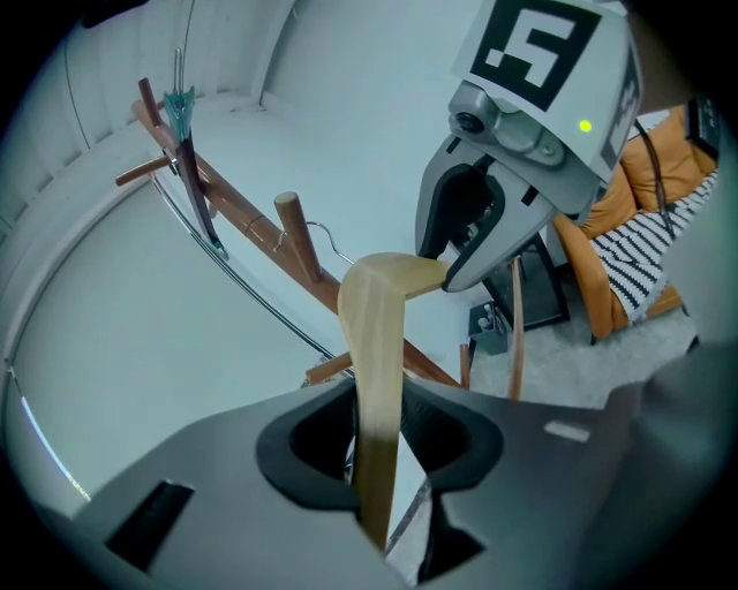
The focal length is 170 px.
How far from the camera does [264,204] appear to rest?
0.75m

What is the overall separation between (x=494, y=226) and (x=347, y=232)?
0.94m

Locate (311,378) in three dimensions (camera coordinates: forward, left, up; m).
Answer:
(0.159, 0.058, -0.085)

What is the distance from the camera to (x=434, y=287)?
0.14 meters

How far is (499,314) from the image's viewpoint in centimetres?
105.5

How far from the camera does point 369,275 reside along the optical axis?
132 millimetres

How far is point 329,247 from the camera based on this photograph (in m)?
0.86

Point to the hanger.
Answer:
[375, 334]

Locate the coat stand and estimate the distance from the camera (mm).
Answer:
(248, 225), 153 mm

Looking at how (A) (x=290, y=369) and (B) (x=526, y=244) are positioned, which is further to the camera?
(A) (x=290, y=369)

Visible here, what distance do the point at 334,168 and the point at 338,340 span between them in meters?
1.15

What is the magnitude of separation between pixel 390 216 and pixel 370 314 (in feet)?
4.00

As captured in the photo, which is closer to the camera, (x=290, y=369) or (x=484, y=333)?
(x=290, y=369)

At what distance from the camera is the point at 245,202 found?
0.16m

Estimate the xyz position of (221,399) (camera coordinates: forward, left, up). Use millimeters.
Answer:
(572, 667, -479)

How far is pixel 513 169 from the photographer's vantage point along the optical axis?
0.07 metres

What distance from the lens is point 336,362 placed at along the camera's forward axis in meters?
0.17

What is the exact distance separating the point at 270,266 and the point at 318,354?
489mm

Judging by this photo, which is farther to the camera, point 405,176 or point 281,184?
point 405,176
